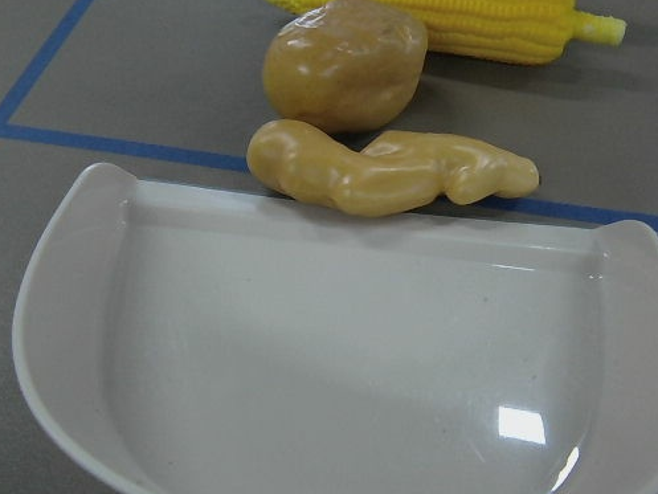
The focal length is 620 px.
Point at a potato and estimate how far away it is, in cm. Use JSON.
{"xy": [343, 68], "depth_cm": 28.0}
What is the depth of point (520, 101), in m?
0.34
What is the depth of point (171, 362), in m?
0.24
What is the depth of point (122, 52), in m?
0.35
